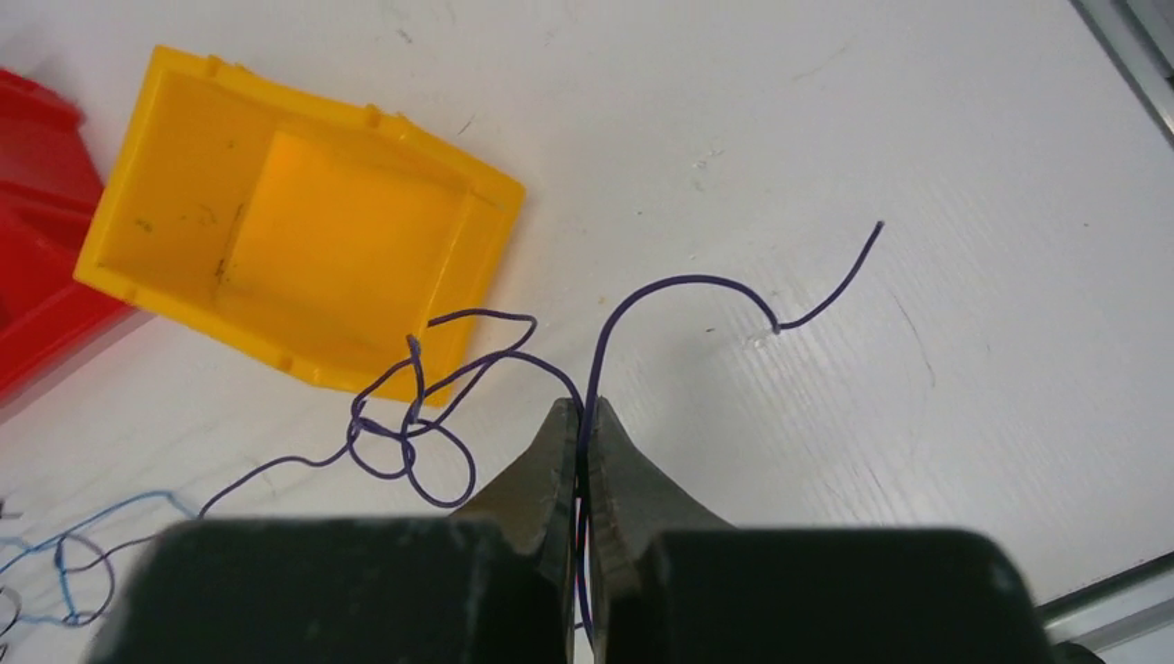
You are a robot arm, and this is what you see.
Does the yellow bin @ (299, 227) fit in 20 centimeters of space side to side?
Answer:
Yes.
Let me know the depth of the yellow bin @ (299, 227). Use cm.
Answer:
It's roughly 34.9 centimeters from the lens.
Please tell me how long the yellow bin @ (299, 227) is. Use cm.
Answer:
My estimate is 18.2 centimeters.
